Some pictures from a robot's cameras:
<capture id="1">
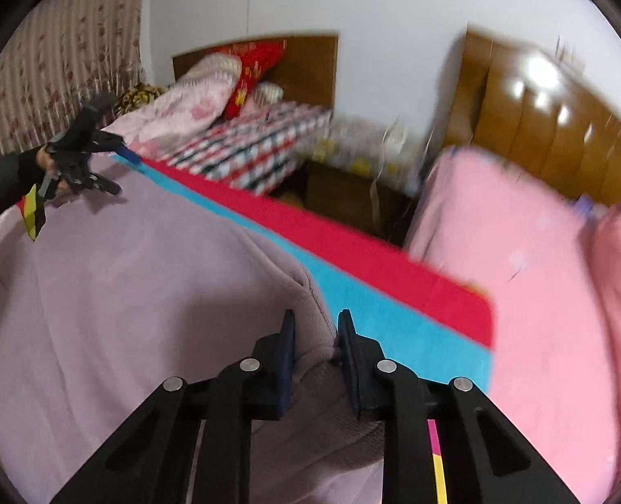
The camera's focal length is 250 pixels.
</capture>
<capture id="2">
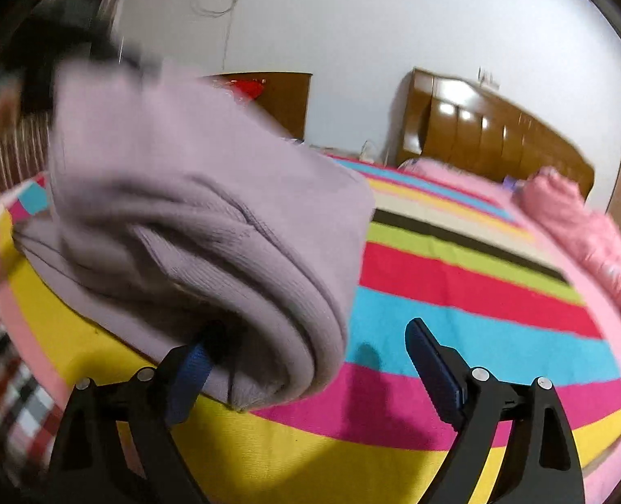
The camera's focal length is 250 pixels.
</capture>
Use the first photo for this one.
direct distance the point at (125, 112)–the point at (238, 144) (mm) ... 1526
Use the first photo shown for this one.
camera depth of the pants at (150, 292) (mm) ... 209
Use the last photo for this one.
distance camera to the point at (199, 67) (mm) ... 1321
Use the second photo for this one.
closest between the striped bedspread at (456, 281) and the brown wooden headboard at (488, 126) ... striped bedspread
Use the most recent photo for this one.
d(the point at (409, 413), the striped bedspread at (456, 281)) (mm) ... 134
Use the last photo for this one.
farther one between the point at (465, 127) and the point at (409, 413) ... point at (465, 127)
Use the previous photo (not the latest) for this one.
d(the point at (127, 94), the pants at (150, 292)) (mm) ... 2331
